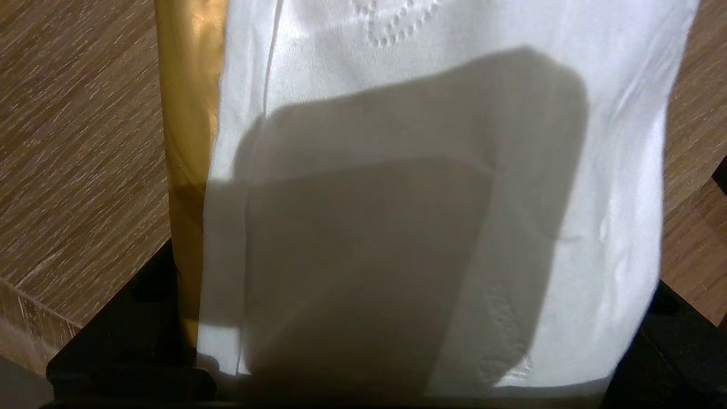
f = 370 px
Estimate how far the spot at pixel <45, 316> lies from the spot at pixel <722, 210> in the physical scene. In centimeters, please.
~37.5 cm
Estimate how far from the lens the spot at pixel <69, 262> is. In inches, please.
It's roughly 5.3 in from the lens.
